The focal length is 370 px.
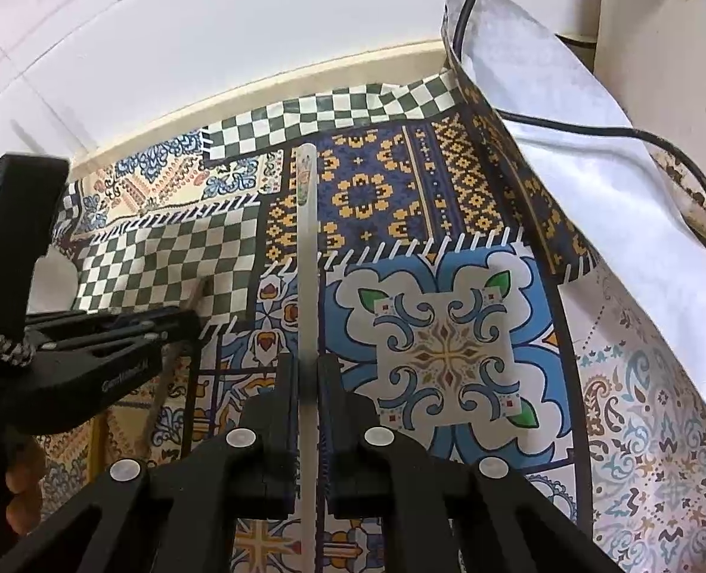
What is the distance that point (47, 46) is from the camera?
0.189 m

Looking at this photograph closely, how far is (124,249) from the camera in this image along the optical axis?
10.90 inches

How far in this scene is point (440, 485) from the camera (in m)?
0.065

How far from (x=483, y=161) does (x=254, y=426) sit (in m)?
0.238

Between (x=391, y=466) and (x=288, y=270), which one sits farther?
(x=288, y=270)

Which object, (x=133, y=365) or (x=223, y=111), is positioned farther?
(x=223, y=111)

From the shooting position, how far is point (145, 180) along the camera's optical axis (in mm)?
305

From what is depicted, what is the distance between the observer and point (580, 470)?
14.4 centimetres

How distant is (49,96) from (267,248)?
0.289 meters

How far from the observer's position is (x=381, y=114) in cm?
28.6

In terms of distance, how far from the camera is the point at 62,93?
239 mm

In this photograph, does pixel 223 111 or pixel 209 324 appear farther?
pixel 223 111

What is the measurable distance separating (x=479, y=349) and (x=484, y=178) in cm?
12.2

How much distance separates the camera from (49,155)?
296mm

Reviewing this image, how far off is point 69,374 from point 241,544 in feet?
0.428

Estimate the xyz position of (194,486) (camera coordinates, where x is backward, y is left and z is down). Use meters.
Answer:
(-0.059, 0.029, 0.039)

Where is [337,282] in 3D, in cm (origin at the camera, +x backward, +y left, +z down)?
(-22.0, 0.9, -0.3)

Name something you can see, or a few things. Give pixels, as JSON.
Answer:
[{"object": "black cable", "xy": [609, 132]}, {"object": "white appliance", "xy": [698, 59]}, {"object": "long white chopstick", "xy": [304, 238]}]
